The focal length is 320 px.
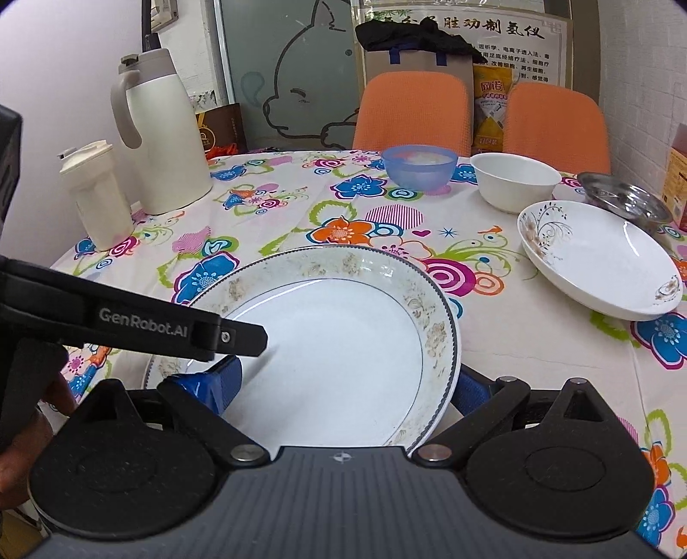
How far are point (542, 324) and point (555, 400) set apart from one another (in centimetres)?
15.4

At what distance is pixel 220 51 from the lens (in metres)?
1.39

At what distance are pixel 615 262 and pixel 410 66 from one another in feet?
3.62

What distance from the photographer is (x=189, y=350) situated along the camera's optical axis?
103mm

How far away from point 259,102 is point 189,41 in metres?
0.69

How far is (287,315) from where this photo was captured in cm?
18.8

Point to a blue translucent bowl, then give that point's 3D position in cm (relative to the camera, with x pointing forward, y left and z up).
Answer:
[419,167], at (35.0, -8.8, 13.2)

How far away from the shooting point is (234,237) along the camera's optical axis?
1.122 ft

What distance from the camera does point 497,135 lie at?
1073 millimetres

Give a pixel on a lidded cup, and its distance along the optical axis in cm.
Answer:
(97, 194), 32.2 cm

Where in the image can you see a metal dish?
(627, 198)

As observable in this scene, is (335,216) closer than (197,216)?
Yes

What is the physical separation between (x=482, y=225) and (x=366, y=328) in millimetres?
218

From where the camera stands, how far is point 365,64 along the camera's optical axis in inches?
42.41

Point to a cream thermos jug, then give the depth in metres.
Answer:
(158,133), 0.367 metres

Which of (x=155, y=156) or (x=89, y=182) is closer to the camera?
(x=89, y=182)

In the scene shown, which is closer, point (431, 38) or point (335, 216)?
point (335, 216)

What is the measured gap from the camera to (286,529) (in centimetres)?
3.7

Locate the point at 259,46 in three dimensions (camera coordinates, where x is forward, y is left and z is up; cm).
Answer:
(132.2, 44.2, 123.9)

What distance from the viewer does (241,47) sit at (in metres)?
1.35

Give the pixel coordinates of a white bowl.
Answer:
(516,179)

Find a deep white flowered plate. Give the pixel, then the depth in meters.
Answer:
(596, 265), 0.240 meters

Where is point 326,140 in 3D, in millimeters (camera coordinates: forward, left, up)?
(1569, 89, 738)
